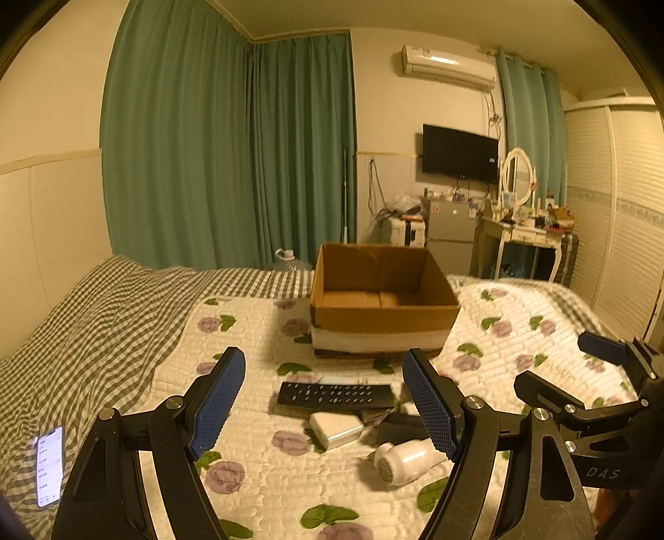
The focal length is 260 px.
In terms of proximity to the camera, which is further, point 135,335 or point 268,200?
point 268,200

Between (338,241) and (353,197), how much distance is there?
1.406 feet

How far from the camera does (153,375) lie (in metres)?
0.30

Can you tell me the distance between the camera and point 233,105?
1.57m

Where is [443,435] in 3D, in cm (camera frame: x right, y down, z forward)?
(4.2, 5.2, 7.0)

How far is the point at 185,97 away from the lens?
3.303 feet

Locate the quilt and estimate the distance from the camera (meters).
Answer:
[257, 477], 0.204 meters

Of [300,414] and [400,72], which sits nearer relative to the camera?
[300,414]

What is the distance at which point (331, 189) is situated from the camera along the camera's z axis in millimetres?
2134

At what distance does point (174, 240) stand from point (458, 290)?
52.30 inches

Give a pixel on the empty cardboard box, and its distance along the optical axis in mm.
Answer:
(382,317), 331 mm

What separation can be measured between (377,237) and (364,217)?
0.682ft

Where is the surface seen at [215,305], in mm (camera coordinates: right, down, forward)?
(-214, 44, 480)

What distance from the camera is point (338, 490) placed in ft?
0.63

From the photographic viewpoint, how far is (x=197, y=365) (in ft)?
1.15

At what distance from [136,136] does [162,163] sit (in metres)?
0.23

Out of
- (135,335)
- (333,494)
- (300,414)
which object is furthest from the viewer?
(135,335)

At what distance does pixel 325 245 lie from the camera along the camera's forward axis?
1.554 ft

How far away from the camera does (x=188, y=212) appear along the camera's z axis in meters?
1.26
